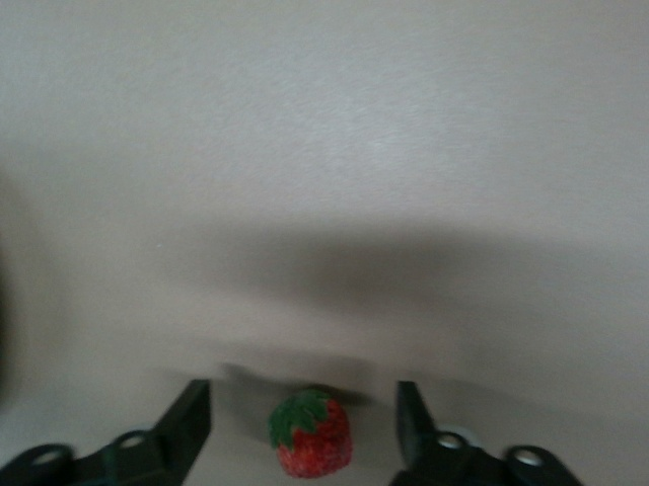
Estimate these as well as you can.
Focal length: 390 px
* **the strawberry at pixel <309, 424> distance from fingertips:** 0.6 inches.
